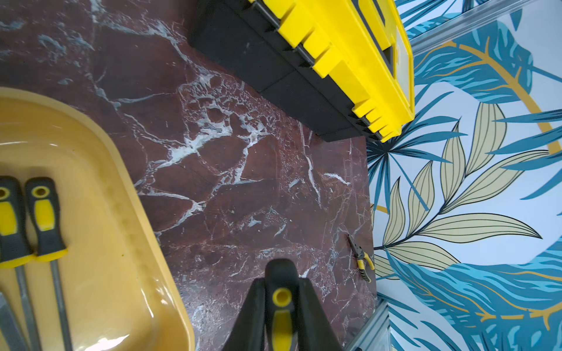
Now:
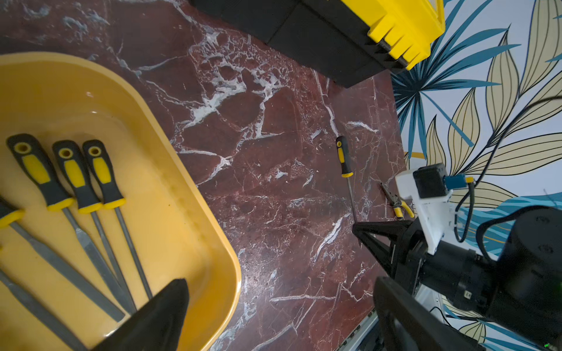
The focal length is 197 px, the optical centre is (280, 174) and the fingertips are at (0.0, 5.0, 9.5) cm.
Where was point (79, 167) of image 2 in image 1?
[13, 210]
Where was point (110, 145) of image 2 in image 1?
[63, 184]
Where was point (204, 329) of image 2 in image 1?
out of view
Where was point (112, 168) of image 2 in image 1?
[59, 213]
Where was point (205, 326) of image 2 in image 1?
out of view
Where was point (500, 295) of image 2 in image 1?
out of view
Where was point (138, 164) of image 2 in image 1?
[94, 207]
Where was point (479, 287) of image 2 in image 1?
out of view
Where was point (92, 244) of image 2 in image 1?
[8, 307]
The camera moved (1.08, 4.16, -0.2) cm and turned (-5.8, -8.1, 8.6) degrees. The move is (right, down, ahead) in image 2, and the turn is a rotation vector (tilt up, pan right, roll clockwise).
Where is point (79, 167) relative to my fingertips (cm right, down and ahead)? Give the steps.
In image 1: (13, 210)
Lens distortion: small
With the camera's turn undone = (13, 210) rotated by (5.8, 8.1, -8.6) degrees = (89, 217)
Parallax in y = 217 - 167 = 50 px
Pixels from centre = 217 - 174 = 43 px
Depth = (focal length * move down - pixels from centre * move ahead) / parallax = (197 * 4.16 - 43 * (-0.2)) / 50 = (819.52 - (-8.6)) / 50 = 828.12 / 50 = 16.6 cm
Right of the camera = (x - centre x) * depth / focal length = (79 - 280) * 16.6 / 197 = -16.9 cm
Down from the camera = (y - centre y) * depth / focal length = (167 - 174) * 16.6 / 197 = -0.6 cm
From the fingertips = (right, down, depth) - fingertips = (-16.9, -0.6, 16.6) - (0.0, 5.0, 9.5) = (-16.9, -5.6, 7.1) cm
Between the fingers? no
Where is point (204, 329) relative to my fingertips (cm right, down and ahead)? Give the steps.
In image 1: out of view, so can't triangulate
Depth by eye ~ 18.5 cm
Right of the camera ~ -7.1 cm
Down from the camera ~ 13.7 cm
From the fingertips = (right, down, depth) - fingertips = (-7.1, 13.7, 18.5) - (0.0, 5.0, 9.5) = (-7.1, 8.7, 9.0) cm
Between the fingers? no
